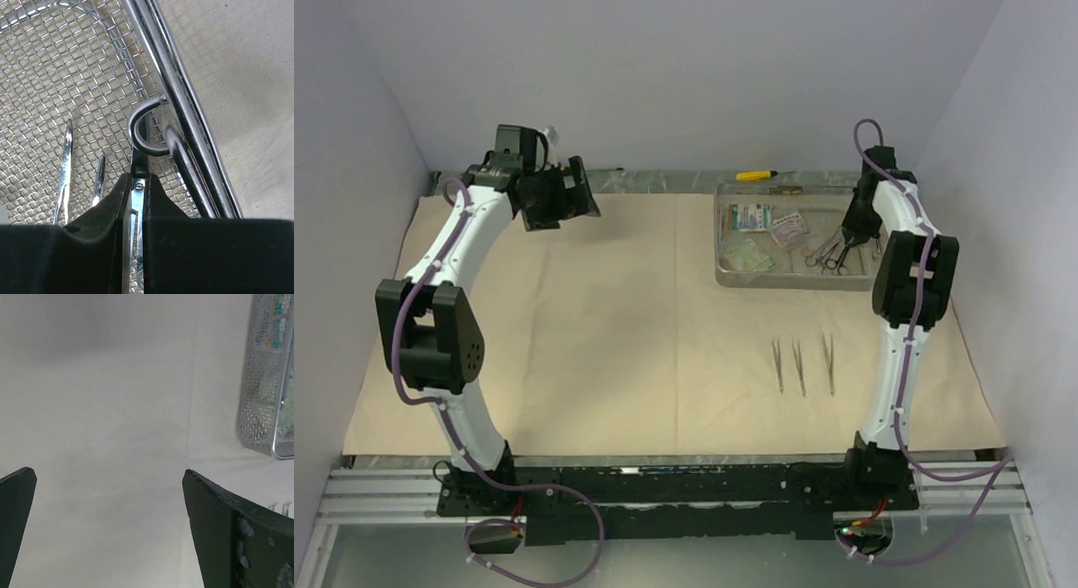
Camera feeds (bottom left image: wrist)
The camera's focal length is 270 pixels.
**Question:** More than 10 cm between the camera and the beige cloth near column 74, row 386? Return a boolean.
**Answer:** True

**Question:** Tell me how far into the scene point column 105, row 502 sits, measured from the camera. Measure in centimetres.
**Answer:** Around 33.5 cm.

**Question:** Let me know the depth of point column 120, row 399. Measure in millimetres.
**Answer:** Close to 314 mm.

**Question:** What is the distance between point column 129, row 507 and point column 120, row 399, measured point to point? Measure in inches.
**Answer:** approx 5.7 in

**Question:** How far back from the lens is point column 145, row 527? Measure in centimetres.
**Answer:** About 37.7 cm from the camera.

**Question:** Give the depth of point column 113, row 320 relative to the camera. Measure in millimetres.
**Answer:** 288 mm.

